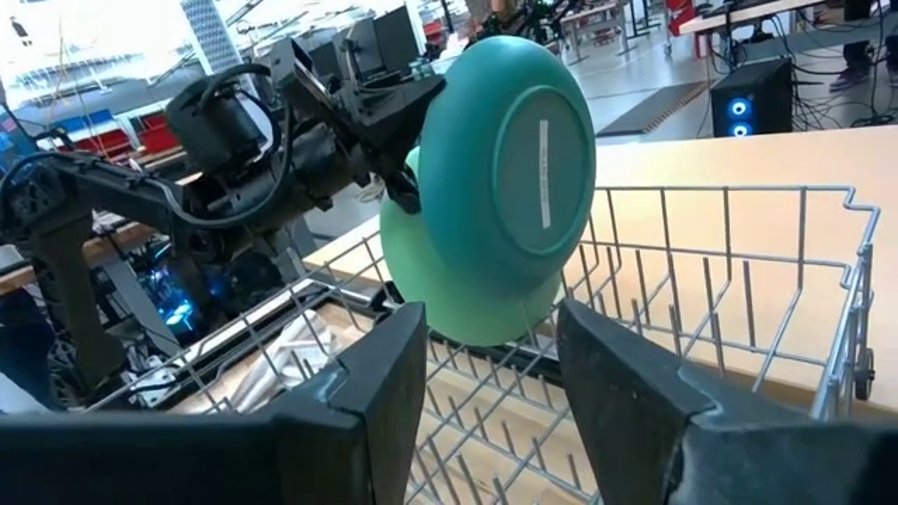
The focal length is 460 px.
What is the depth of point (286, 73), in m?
0.303
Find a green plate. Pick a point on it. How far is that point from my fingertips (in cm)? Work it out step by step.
Where the fingertips would meet: pixel (494, 330), depth: about 10.9 cm
Green plate: pixel (507, 181), depth: about 35.4 cm
Ahead = object depth - fingertip depth = 35.4 - 10.9 = 24.5 cm
Right of the fingertips: about 3.4 cm
Down from the fingertips: about -7.4 cm
Distance = sqrt(ahead^2 + right^2 + down^2) = sqrt(24.5^2 + 3.4^2 + (-7.4)^2) = 25.8 cm
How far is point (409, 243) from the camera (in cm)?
44.2
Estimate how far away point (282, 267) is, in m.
3.035
